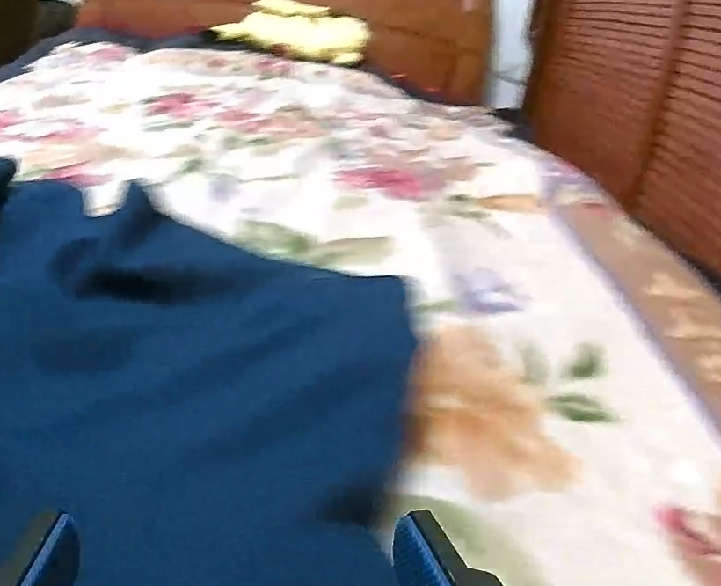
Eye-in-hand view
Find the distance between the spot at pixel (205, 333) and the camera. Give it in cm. Around 23.7cm
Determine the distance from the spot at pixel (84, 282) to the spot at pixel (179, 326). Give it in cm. Around 5.7cm
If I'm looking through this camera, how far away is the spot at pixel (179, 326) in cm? Around 23.9cm
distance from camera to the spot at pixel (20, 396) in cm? Around 17.5cm
